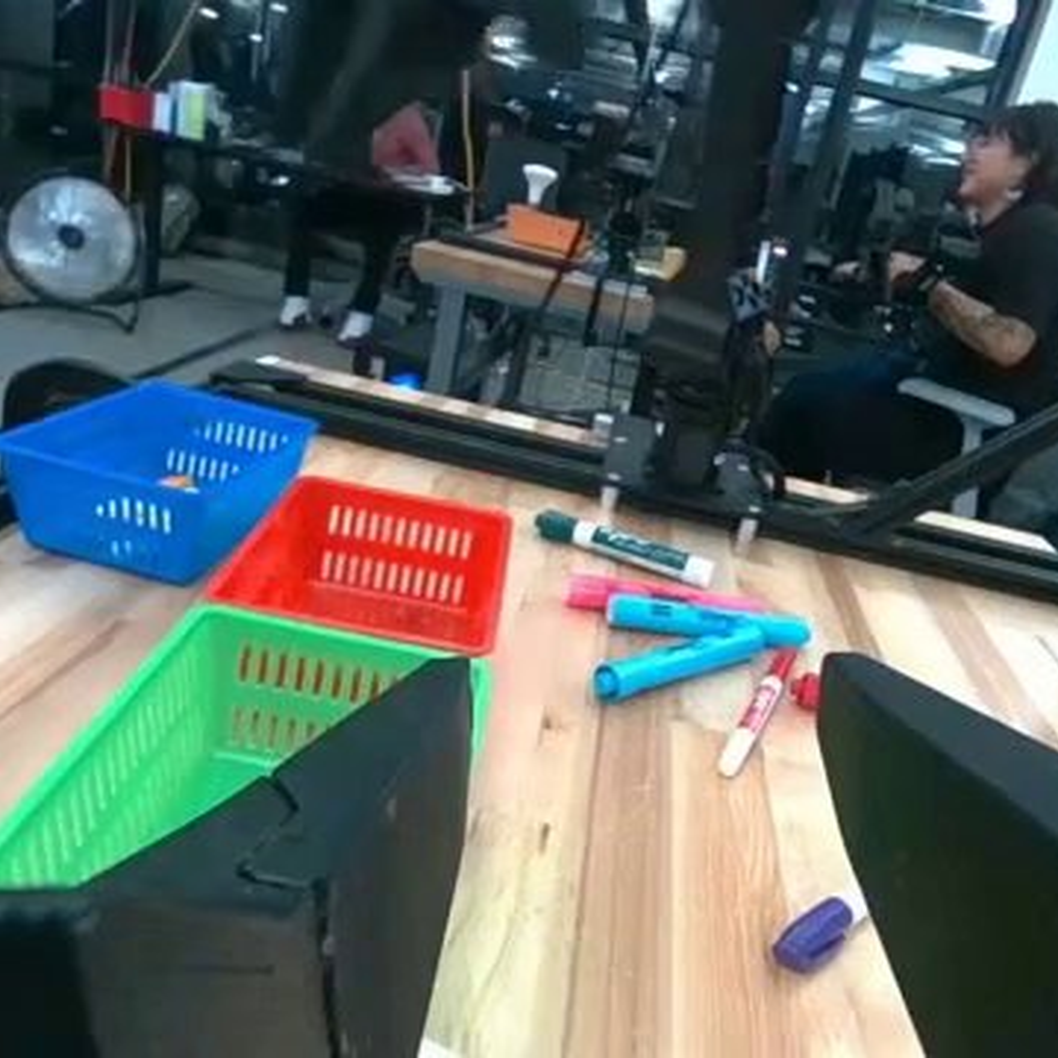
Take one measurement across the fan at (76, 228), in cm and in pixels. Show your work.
Physical size ≈ 48.8 cm
Opposite edges: (57, 306), (89, 181)
Size in pixels = √((89 − 57)² + (306 − 181)²) = 129 px
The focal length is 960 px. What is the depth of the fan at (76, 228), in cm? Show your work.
Distance = focal length × physical size / size in pixels = 960 × 48.8 / 129 = 363.2 cm
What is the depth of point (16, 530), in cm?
49.6
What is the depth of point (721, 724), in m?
0.468
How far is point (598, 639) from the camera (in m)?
0.524
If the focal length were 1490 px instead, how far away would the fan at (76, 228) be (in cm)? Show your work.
Distance = focal length × physical size / size in pixels = 1490 × 48.8 / 129 = 563.7 cm
